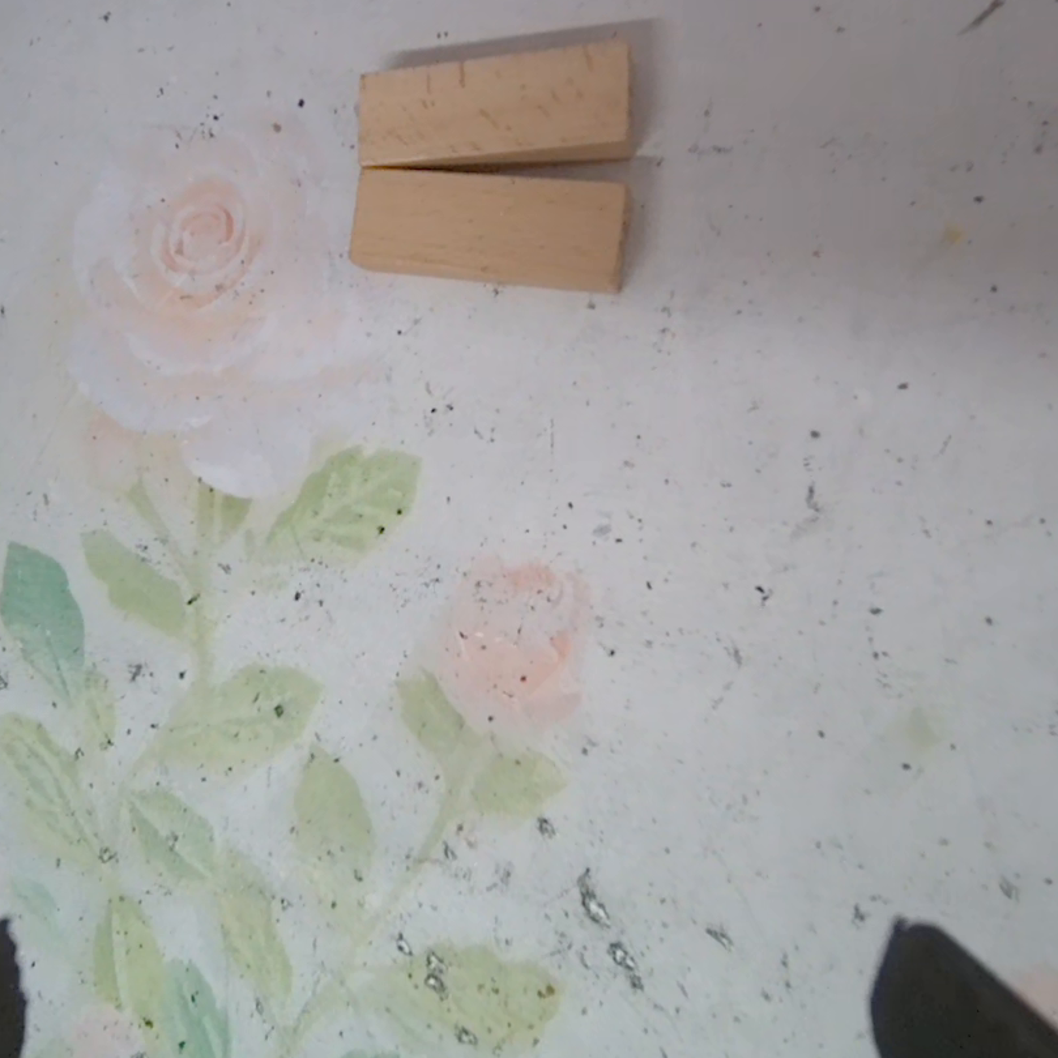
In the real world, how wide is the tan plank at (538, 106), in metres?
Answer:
0.027
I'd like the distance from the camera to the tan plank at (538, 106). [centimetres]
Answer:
22.9
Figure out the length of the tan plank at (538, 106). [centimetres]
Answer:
7.5
